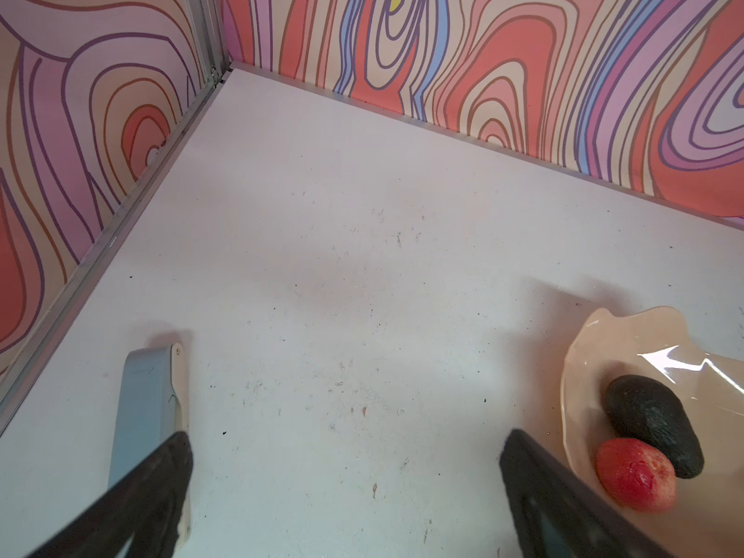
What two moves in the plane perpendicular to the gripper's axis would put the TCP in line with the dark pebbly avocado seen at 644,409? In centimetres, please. 29.5cm to the right / 15.9cm down
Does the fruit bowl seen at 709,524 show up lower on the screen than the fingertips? yes
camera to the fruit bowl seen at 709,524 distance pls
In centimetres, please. approx. 30.1cm
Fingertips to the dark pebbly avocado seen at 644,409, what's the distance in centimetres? approx. 36.8cm
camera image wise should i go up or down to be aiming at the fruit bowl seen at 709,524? down
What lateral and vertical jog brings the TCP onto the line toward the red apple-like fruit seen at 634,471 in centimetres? 26.5cm to the right / 18.8cm down
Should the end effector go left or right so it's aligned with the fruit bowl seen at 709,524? right
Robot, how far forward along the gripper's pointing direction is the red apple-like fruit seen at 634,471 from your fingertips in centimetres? approx. 11.2cm
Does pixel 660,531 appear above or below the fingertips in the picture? below
